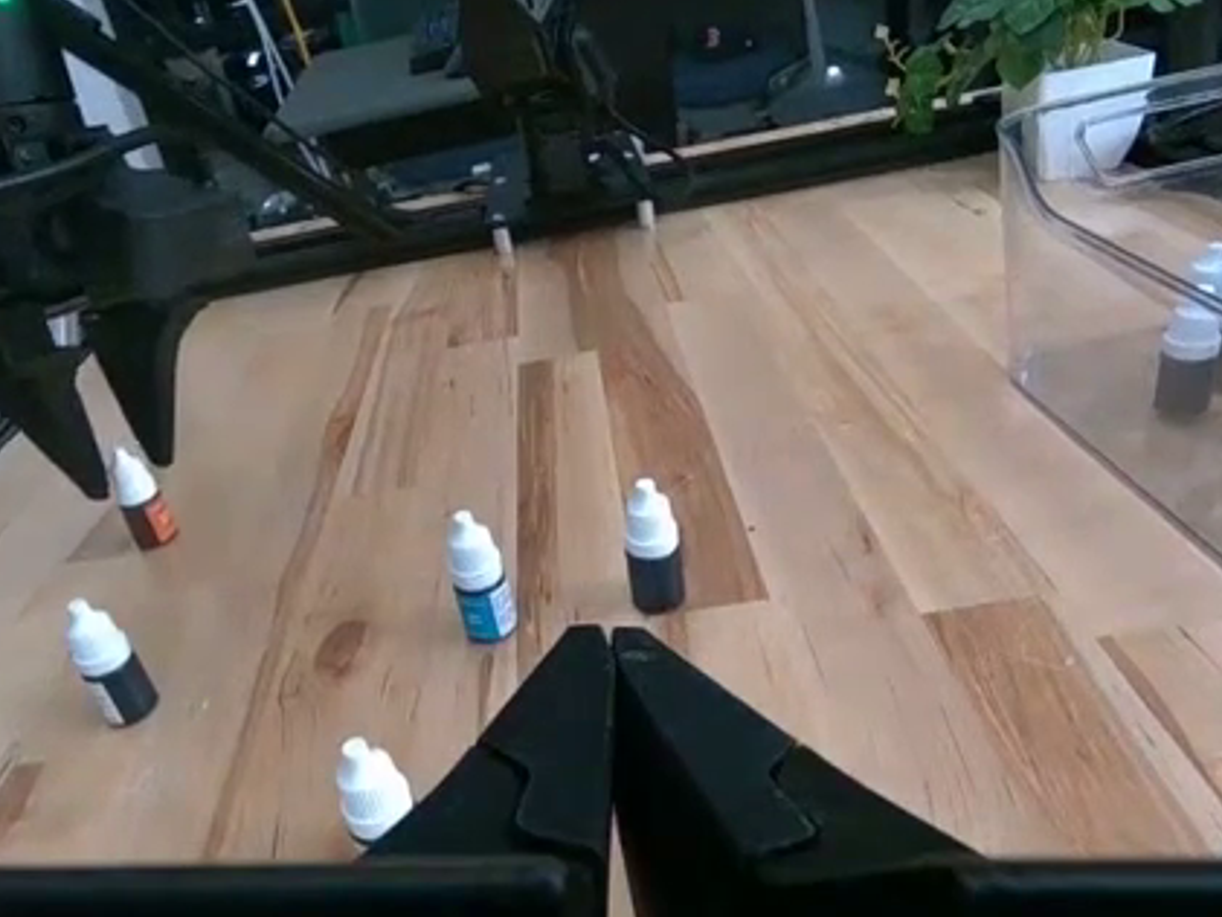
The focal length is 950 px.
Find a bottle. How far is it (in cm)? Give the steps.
Position in the image: (474, 561)
Edges: (459, 511), (496, 639)
Apparent size = √((496 - 459)² + (639 - 511)²) = 133 px
Real size ≈ 4.8 cm
Depth = focal length · real size / apparent size = 950 · 4.8 / 133 = 34.3 cm
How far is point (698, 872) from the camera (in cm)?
6.9
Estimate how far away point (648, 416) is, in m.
0.450
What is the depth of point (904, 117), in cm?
69.4
